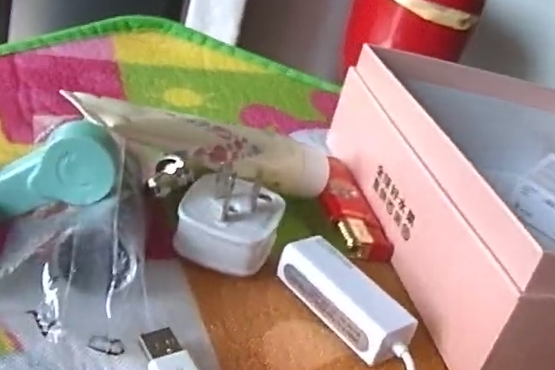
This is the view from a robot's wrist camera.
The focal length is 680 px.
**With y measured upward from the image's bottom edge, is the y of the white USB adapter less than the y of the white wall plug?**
yes

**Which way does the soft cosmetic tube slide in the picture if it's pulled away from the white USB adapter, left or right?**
left

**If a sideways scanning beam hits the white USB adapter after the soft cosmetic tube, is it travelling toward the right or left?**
right

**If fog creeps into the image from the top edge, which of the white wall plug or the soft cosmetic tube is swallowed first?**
the soft cosmetic tube

